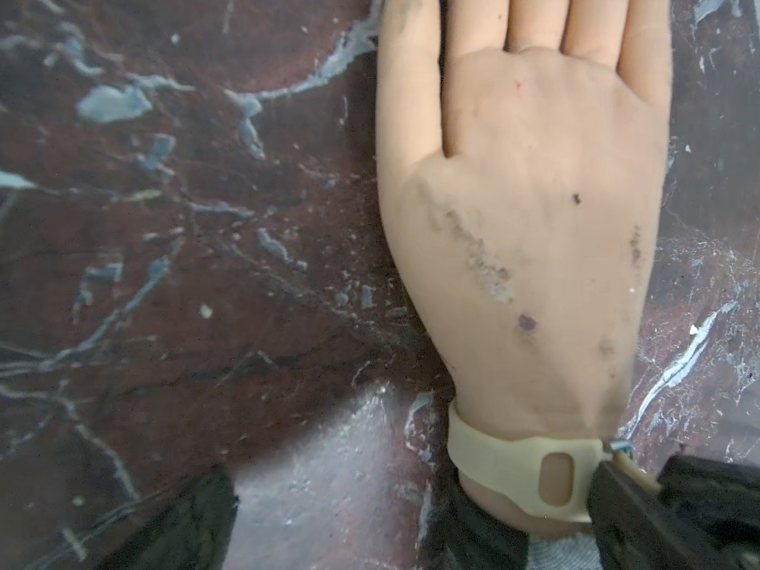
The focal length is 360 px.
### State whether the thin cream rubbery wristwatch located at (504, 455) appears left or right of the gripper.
Right

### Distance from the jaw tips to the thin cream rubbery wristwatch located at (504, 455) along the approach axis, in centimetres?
0.8 cm

